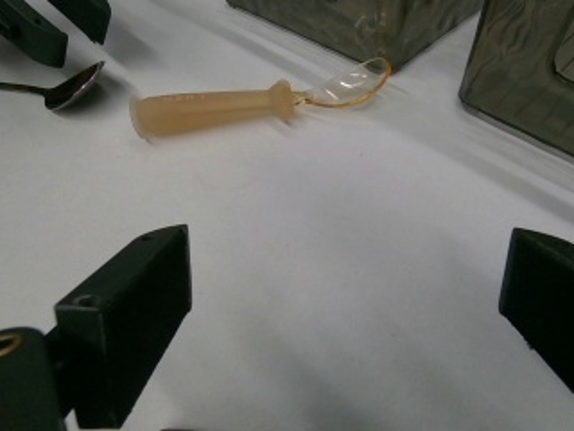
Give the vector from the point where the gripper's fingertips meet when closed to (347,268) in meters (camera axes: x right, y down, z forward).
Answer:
(0.008, 0.013, 0.033)

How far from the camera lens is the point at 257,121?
0.658 ft

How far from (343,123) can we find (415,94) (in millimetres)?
42

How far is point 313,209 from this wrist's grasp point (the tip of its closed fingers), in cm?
5.2

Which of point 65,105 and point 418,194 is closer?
point 418,194

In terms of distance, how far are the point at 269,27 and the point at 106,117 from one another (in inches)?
4.60

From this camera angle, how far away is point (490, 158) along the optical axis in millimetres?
167

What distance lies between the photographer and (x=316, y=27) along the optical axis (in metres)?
0.225

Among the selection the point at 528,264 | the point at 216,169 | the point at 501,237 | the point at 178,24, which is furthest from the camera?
the point at 178,24

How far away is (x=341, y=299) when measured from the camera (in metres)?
0.138

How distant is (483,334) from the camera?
12.4 centimetres

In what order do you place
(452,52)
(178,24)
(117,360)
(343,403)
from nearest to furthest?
(117,360) → (343,403) → (452,52) → (178,24)

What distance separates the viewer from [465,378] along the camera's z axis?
11.8 cm

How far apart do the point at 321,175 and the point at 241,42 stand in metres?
0.127

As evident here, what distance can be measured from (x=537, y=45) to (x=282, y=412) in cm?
15.9

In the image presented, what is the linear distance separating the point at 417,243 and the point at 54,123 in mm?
204

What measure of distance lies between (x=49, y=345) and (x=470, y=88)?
0.606 feet

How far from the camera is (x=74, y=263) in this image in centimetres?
16.2

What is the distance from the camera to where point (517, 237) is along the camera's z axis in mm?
87

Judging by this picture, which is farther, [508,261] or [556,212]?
[556,212]

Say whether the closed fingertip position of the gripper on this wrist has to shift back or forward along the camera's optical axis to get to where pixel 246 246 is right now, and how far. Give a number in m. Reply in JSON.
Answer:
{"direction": "forward", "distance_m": 0.045}

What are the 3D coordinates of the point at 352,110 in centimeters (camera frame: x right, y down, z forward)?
(3.4, -5.3, 19.7)

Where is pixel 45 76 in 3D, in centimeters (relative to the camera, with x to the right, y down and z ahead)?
(-15.3, -8.8, 25.4)

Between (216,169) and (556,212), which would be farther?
(216,169)

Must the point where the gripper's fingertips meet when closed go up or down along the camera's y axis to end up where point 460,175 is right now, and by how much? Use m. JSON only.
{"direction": "up", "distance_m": 0.024}

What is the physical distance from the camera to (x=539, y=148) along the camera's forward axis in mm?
168

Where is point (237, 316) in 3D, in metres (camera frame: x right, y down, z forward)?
(-0.017, 0.036, 0.139)
